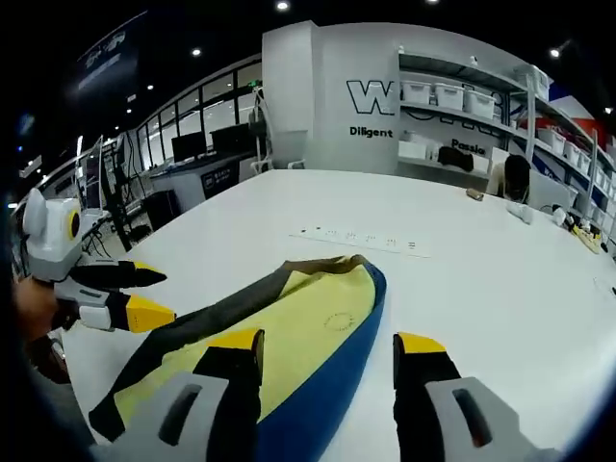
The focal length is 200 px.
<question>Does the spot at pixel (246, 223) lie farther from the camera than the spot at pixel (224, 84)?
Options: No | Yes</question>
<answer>No</answer>
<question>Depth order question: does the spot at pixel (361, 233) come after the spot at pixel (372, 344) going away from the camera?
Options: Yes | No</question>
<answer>Yes</answer>
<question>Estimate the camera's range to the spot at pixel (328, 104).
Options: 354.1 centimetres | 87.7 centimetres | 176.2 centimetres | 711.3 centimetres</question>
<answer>176.2 centimetres</answer>
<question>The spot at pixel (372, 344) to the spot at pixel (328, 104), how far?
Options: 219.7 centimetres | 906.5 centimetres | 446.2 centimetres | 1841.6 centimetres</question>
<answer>219.7 centimetres</answer>
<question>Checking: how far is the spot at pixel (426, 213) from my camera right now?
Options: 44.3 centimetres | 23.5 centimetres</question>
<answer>44.3 centimetres</answer>
